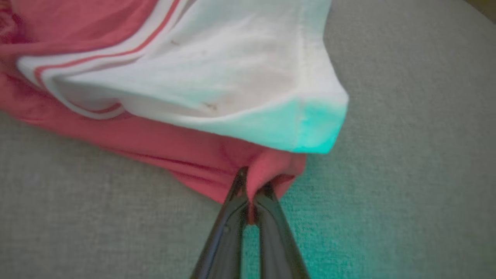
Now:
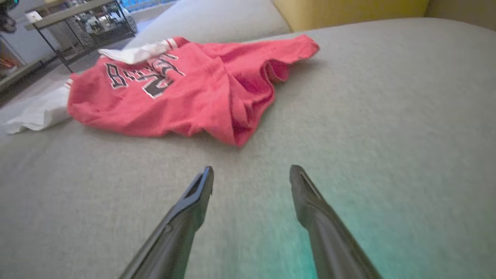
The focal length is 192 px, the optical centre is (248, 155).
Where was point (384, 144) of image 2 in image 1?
[368, 119]
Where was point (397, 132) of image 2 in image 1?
[385, 107]
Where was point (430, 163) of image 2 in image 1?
[408, 149]
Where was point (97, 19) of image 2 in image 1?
out of view
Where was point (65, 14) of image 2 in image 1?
out of view
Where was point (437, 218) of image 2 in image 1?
[400, 209]
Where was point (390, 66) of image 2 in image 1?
[395, 24]
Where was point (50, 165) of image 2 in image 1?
out of view
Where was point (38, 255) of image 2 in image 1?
out of view
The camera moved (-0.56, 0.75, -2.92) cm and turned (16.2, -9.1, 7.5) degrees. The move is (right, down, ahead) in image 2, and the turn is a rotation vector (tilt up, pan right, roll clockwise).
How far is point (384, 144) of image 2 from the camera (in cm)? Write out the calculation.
Same point in image 1: (368, 119)
Lens distortion: small
With the camera's turn undone = (368, 119) rotated by (-16.2, 9.1, -7.5) degrees = (409, 154)
Disparity in x = 409 - 384 = 25 px
Pixels from centre = 409 - 248 = 161 px
Depth = (focal length · move right - pixels from centre · move ahead) / disparity = (192 · (-0.56) - 161 · (-2.92)) / 25 = (-107.52 - (-470.12)) / 25 = 362.6 / 25 = 14.5 cm
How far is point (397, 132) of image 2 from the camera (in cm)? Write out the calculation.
Same point in image 1: (385, 107)
Lens distortion: small
With the camera's turn undone = (385, 107) rotated by (-16.2, 9.1, -7.5) degrees = (424, 139)
Disparity in x = 424 - 397 = 27 px
Pixels from centre = 424 - 248 = 176 px
Depth = (focal length · move right - pixels from centre · move ahead) / disparity = (192 · (-0.56) - 176 · (-2.92)) / 27 = (-107.52 - (-513.92)) / 27 = 406.4 / 27 = 15.1 cm
